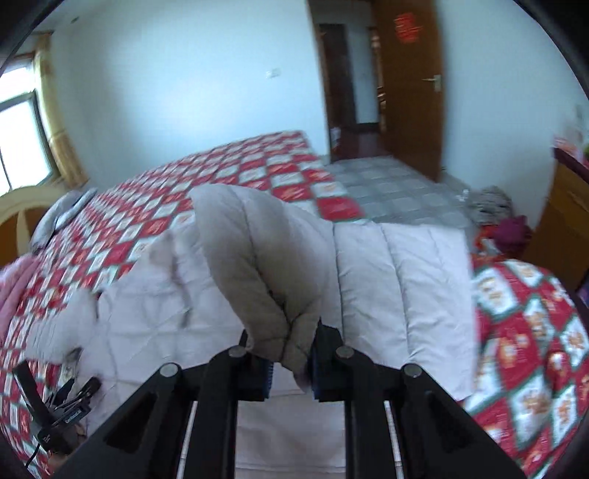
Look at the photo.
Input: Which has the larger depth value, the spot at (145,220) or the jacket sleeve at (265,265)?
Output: The spot at (145,220) is deeper.
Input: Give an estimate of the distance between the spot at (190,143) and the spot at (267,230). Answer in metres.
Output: I get 2.184 m.
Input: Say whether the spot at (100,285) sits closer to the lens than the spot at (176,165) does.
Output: yep
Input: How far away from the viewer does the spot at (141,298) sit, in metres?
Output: I'd estimate 0.297 m.
